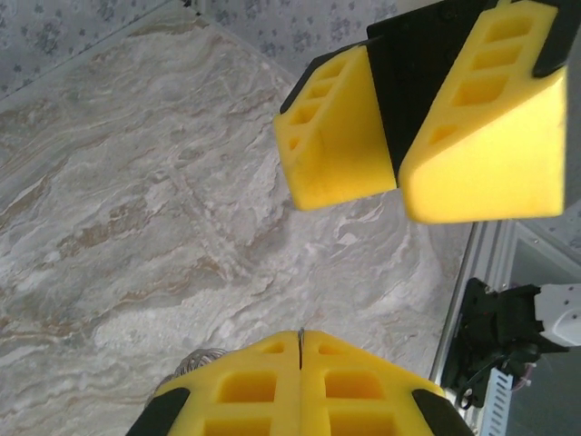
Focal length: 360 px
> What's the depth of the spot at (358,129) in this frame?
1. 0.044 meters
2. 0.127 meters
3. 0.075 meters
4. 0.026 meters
2. 0.127 meters
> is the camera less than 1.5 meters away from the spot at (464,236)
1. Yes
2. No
1. Yes
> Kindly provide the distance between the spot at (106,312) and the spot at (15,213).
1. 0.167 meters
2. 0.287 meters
1. 0.167 meters
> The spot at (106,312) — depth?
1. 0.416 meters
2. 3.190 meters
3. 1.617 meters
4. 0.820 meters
1. 0.416 meters
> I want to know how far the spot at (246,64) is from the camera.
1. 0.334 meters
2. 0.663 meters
2. 0.663 meters
